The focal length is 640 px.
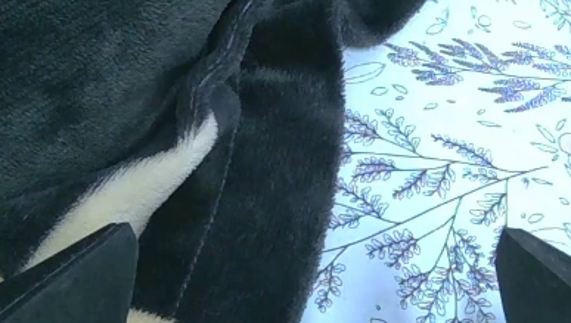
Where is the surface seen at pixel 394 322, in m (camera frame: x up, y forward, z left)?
(-0.053, 0.209, -0.037)

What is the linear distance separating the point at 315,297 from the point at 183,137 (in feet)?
0.224

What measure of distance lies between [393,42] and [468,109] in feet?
0.144

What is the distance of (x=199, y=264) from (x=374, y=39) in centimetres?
11.7

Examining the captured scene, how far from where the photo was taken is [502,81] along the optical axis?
10.13 inches

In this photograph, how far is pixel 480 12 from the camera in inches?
10.83

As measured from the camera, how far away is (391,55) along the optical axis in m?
0.263

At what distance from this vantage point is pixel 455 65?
0.261 metres

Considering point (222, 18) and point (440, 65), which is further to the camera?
point (440, 65)

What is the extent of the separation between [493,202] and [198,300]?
111mm

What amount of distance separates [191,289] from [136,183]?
0.133 feet

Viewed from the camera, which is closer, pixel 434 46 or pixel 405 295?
pixel 405 295

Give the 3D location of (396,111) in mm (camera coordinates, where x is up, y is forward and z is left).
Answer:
(20, 250, -44)

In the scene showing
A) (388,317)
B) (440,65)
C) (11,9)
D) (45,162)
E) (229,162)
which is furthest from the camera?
(440,65)

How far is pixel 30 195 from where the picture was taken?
0.188 meters

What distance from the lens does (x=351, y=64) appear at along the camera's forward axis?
0.260 meters

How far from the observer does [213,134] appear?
20.8cm

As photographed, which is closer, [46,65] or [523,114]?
[46,65]

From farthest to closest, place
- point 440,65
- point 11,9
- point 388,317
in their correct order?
point 440,65 > point 388,317 > point 11,9

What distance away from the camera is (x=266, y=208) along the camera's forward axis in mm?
223

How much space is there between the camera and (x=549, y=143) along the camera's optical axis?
9.54 inches

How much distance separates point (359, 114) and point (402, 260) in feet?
0.202

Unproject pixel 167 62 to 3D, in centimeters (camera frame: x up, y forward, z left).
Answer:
(3.1, 20.4, 3.7)
